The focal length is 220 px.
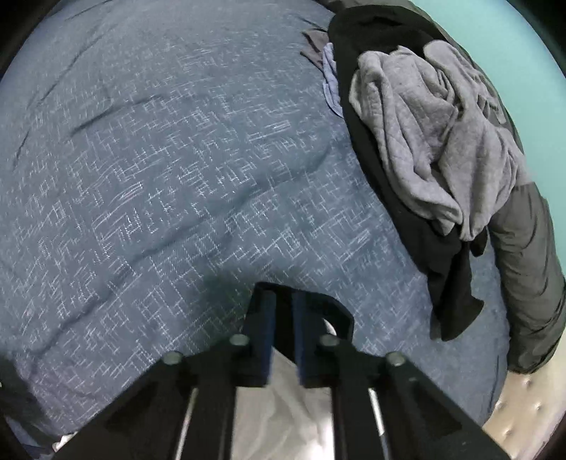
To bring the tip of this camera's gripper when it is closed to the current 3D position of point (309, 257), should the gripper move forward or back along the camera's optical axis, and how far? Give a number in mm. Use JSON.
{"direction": "forward", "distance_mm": 41}

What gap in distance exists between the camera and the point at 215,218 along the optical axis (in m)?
0.15

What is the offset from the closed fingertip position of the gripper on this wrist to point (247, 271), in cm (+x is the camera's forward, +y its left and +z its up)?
(2.0, 2.6, 1.6)

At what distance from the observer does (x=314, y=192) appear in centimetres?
18.5

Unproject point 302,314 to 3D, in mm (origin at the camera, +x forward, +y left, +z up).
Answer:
(100, -9, -35)

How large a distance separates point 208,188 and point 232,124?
6.5 centimetres

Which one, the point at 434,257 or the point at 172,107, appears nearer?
the point at 172,107

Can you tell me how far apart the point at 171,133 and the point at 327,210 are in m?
0.15

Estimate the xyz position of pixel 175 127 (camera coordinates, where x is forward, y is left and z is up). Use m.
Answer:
(0.141, 0.088, 0.093)

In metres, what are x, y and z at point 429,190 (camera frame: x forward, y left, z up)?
(0.191, -0.157, 0.056)

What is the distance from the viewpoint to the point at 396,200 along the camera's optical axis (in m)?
0.21

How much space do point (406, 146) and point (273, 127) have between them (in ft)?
0.46

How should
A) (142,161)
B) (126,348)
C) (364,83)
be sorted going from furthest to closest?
(364,83) > (142,161) > (126,348)

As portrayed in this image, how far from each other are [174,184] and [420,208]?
0.813 feet

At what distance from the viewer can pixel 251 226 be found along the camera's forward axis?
6.17 inches

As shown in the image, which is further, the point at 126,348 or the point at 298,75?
the point at 298,75

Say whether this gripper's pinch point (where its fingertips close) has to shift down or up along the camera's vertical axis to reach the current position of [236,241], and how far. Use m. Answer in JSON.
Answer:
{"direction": "up", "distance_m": 0.037}

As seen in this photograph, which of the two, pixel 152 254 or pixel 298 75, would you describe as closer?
pixel 152 254

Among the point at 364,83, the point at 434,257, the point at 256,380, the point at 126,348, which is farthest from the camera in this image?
the point at 434,257

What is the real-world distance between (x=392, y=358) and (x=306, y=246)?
4.51 inches

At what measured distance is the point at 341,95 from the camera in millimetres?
211

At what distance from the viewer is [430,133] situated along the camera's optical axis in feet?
0.61

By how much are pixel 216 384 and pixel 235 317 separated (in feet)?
0.28

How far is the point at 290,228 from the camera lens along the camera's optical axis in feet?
0.56

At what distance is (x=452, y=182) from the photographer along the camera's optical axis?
19.6 centimetres

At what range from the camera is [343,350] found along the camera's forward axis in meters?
0.07

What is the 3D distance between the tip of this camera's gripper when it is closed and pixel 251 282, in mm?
32
